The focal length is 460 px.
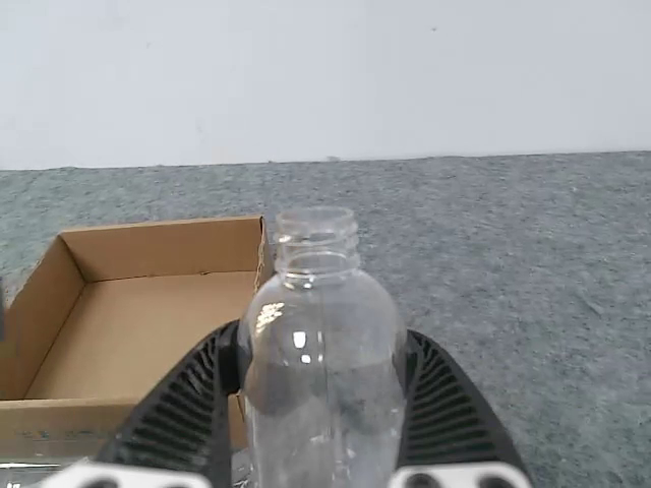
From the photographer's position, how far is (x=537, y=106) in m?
0.466

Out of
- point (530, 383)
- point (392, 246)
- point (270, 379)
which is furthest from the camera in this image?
point (392, 246)

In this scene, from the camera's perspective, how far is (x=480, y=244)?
38.4cm

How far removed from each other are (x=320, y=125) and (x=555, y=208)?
244 mm

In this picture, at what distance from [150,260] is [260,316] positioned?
27.8 centimetres

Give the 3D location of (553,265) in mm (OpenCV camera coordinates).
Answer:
(171, 16, 359)

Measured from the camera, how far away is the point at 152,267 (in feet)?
1.204

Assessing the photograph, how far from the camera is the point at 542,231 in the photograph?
0.393 metres

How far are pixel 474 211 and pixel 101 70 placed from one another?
0.391 m

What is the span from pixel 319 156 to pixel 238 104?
0.100 metres

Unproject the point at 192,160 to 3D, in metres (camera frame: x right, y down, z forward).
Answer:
(-0.160, -0.095, 0.516)

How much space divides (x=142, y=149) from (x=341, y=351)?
474 mm

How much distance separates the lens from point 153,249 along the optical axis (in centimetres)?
35.6

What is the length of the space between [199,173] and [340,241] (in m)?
0.422

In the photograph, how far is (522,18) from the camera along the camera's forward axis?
1.375ft

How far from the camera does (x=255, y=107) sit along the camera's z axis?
477 millimetres

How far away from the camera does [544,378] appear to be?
0.285 m

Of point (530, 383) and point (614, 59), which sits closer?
point (530, 383)

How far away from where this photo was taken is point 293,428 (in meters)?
0.113

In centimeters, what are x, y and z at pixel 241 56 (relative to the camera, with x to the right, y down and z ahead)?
(-9.1, -18.4, 44.7)

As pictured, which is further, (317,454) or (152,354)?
(152,354)

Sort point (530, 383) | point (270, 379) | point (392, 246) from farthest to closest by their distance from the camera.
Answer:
point (392, 246) → point (530, 383) → point (270, 379)

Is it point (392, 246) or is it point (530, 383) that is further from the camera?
point (392, 246)
